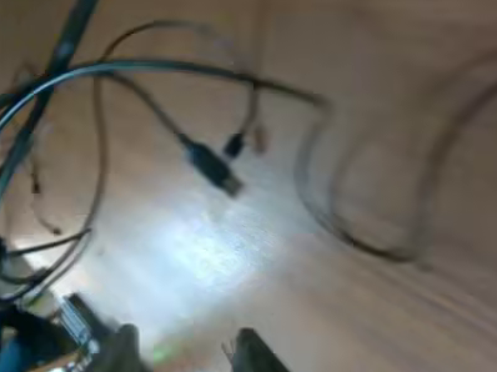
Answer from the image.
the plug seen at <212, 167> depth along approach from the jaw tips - 11.5 inches
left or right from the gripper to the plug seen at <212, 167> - right
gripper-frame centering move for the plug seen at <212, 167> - right by 0.8 inches, then down by 2.5 inches
